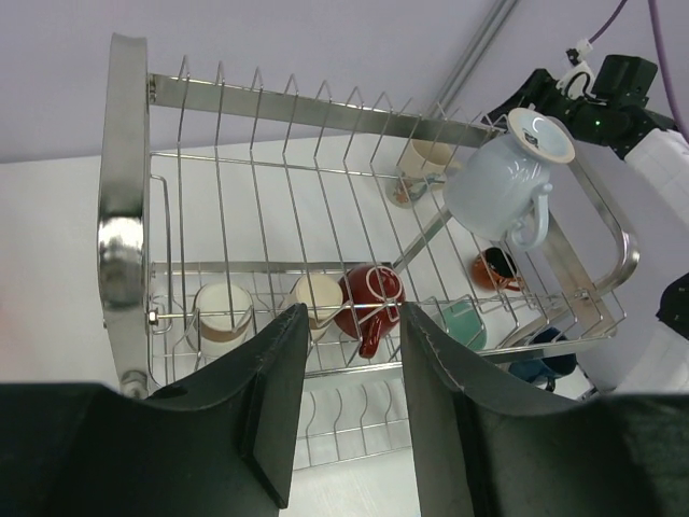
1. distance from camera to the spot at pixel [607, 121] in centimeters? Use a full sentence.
Looking through the camera, the spot at pixel [607, 121] is about 57.1 cm away.
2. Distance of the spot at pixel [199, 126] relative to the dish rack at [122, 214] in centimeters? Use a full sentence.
Going straight from the dish rack at [122, 214] to the spot at pixel [199, 126] covers 62.0 cm.
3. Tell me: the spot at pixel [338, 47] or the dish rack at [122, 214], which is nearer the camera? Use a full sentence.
The nearer to the camera, of the spot at pixel [338, 47] and the dish rack at [122, 214], is the dish rack at [122, 214].
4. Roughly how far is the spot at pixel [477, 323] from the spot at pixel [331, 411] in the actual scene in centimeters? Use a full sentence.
As the crow flies, the spot at pixel [477, 323] to the spot at pixel [331, 411] is 29.6 cm.
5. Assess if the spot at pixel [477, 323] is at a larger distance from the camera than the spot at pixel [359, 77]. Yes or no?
No
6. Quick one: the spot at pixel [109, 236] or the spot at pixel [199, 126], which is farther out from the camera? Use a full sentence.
Comparing how far the spot at pixel [199, 126] and the spot at pixel [109, 236] are from the camera, the farther is the spot at pixel [199, 126].
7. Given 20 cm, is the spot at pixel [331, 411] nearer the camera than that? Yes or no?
No
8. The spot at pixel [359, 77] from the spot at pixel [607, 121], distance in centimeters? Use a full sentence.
Taking depth into account, the spot at pixel [359, 77] and the spot at pixel [607, 121] are 46.5 cm apart.
